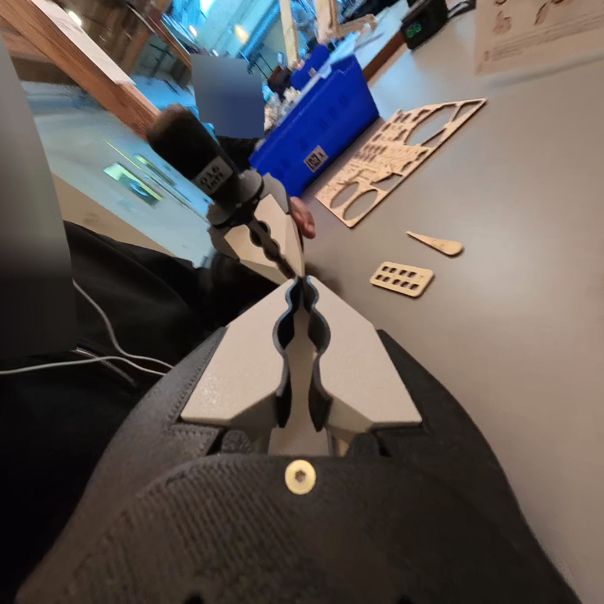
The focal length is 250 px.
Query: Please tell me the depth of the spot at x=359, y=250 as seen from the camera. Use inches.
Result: 11.0 inches
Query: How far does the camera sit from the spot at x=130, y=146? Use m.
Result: 4.669 metres
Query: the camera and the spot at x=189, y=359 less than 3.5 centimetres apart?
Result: No
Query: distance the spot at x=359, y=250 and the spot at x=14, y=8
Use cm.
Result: 225.3 centimetres
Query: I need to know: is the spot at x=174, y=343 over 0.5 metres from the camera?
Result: No
